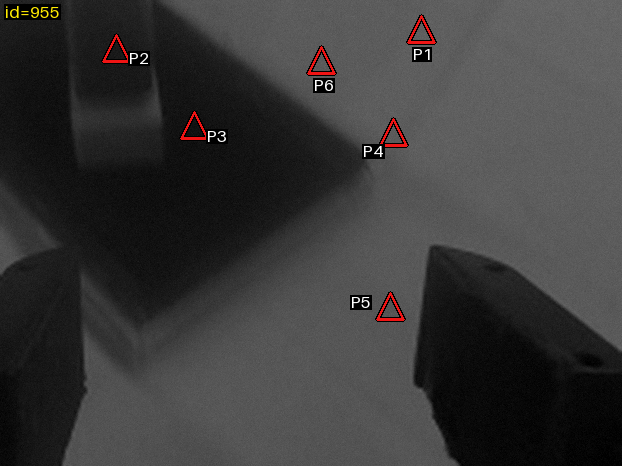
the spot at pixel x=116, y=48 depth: 6.4 inches
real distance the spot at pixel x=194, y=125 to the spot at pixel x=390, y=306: 2.9 inches
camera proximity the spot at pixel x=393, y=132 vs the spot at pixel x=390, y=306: The spot at pixel x=390, y=306
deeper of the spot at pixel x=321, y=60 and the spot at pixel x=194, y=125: The spot at pixel x=321, y=60
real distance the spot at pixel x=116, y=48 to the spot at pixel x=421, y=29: 5.4 inches
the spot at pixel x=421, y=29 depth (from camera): 10.4 inches
